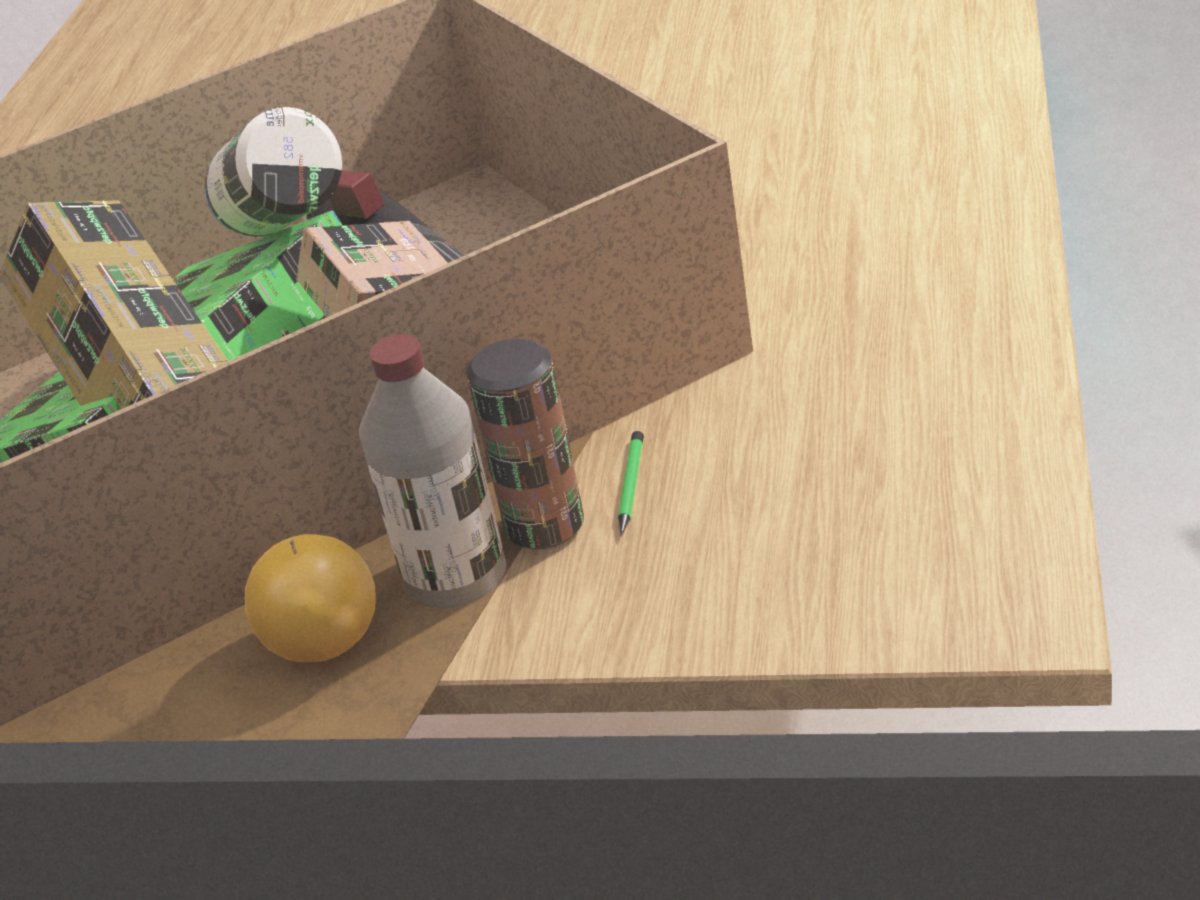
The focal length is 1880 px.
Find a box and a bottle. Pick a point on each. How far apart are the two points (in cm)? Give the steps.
Box: pixel (104, 303), depth ≈ 119.9 cm
Bottle: pixel (429, 481), depth ≈ 112.0 cm
Difference in the image plane ≈ 24.2 cm
Depth difference = 119.9 - 112.0 = 7.9 cm
Total distance = √(difference in the image plane² + depth difference²) = √(24.2² + 7.9²) = 25.5 cm
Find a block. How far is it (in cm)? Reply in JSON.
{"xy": [356, 195], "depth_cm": 138.7}
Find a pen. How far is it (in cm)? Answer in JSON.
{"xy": [630, 480], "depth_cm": 124.2}
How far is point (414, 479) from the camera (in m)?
1.118
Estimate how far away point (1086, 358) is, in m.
2.443
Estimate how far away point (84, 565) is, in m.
1.136
